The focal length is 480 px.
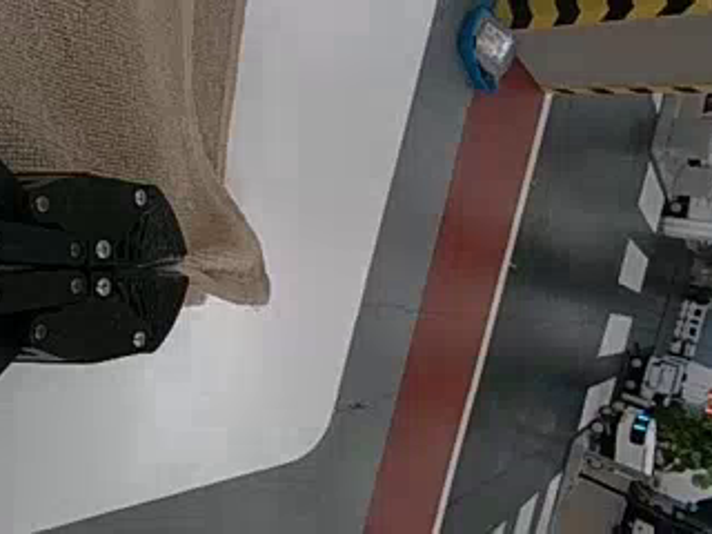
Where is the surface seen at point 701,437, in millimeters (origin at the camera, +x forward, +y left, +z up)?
(7524, -5376, -2649)

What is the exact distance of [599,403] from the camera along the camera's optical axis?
694.2 cm

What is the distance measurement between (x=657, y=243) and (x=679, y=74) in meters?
6.784

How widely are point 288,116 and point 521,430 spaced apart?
166.65 inches

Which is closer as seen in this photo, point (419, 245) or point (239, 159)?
point (239, 159)

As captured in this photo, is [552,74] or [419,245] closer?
[419,245]

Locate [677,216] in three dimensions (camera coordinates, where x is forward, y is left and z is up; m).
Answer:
(8.027, -5.334, 0.831)

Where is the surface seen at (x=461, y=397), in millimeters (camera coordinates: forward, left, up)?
(2857, -621, -768)

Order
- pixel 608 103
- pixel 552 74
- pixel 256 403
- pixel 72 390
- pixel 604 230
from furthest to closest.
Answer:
pixel 604 230, pixel 608 103, pixel 552 74, pixel 256 403, pixel 72 390

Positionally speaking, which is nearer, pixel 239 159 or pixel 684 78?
pixel 239 159

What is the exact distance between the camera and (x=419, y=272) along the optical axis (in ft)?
7.021

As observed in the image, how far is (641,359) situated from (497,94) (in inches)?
333.86

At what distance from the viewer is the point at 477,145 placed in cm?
231.1

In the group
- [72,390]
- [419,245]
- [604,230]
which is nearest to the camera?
[72,390]

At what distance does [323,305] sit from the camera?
399mm

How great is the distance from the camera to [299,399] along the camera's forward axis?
1.316ft

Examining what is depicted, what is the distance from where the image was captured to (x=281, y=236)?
13.73 inches

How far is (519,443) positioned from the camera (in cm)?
408.8

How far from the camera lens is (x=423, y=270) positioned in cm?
216.1

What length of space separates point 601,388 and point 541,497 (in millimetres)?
2206

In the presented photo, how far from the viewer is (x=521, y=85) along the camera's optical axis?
8.366 ft

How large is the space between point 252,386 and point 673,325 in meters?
15.284

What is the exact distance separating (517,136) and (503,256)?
2.271ft
